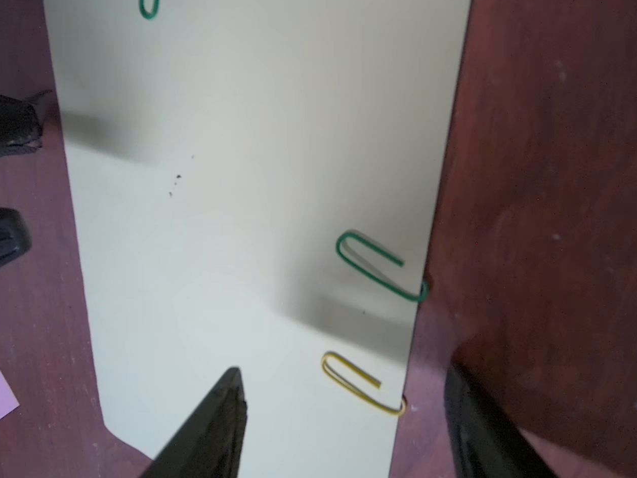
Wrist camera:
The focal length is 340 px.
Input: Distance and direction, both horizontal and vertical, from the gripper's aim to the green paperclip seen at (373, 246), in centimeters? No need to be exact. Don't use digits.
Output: right one centimetre, up three centimetres
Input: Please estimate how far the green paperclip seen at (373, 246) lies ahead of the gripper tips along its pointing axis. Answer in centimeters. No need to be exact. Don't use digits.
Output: two centimetres
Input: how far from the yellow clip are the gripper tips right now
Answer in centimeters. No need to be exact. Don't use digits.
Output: two centimetres
